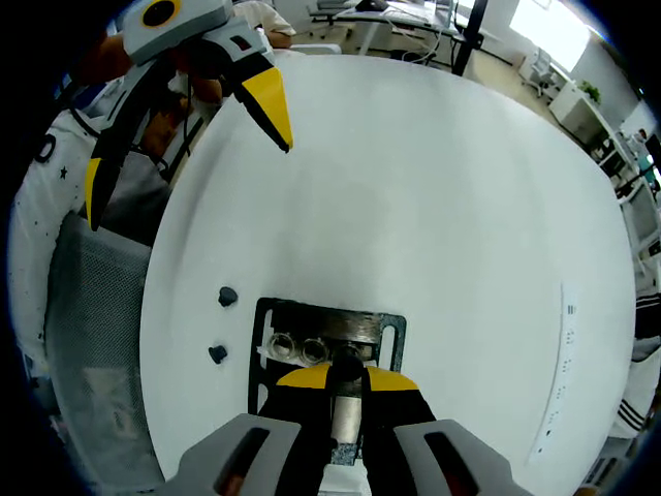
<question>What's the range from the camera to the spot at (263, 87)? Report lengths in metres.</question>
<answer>0.078 metres</answer>
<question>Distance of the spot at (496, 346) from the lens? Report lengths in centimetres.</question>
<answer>18.0 centimetres</answer>
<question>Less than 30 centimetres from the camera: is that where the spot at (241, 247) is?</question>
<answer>yes</answer>
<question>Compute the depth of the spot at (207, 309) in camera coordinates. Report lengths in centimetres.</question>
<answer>19.7 centimetres</answer>
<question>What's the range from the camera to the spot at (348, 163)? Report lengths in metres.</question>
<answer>0.233 metres</answer>
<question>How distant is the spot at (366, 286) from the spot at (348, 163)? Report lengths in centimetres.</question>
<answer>14.0 centimetres</answer>
